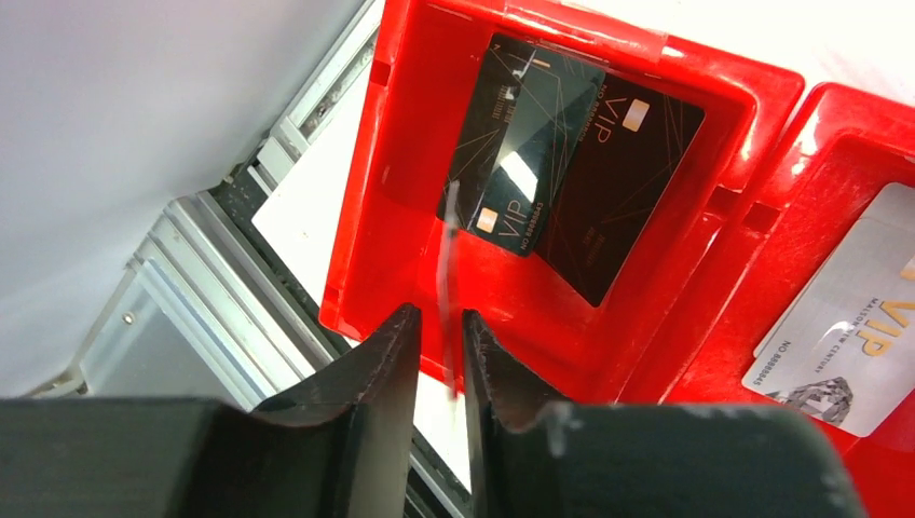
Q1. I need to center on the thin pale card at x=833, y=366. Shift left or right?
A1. right

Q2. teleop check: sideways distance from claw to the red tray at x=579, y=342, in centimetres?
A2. right by 6.9 centimetres

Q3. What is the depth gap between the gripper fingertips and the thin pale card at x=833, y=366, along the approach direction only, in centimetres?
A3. roughly 1.1 centimetres

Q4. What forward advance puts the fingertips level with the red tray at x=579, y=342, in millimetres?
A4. roughly 40 millimetres

